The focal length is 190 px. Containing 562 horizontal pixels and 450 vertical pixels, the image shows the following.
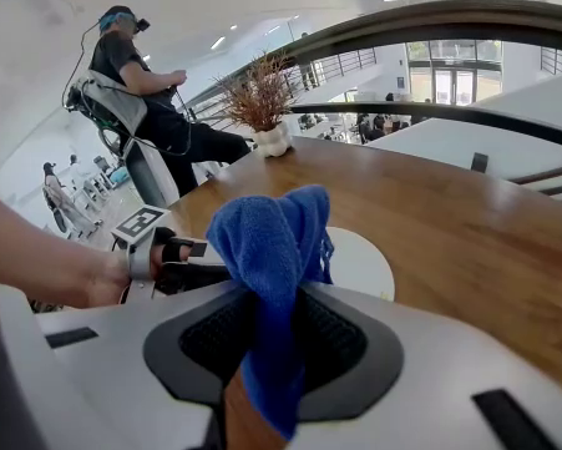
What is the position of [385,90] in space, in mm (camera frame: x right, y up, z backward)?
(3849, 4705, -5169)

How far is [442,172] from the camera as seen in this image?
260 mm

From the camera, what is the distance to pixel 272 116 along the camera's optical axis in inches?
17.04

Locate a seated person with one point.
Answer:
(132, 79)

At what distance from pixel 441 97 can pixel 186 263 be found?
7736mm

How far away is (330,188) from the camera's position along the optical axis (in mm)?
338

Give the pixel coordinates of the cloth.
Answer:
(271, 236)

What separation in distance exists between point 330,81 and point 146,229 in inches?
230.65

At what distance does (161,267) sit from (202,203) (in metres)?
0.313

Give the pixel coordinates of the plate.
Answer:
(370,263)

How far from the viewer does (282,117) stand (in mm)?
454

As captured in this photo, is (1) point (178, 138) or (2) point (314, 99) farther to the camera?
(2) point (314, 99)

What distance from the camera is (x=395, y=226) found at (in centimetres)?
23.9

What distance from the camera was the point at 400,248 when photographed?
0.714ft

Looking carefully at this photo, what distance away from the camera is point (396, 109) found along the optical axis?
1.219 feet

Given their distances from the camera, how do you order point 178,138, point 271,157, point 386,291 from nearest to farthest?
point 386,291 → point 271,157 → point 178,138

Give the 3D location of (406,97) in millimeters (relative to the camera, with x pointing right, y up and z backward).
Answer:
(4461, 4244, -4871)

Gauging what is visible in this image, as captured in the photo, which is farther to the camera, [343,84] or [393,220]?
[343,84]

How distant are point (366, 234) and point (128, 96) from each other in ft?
3.167

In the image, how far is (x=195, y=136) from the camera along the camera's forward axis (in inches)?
32.17
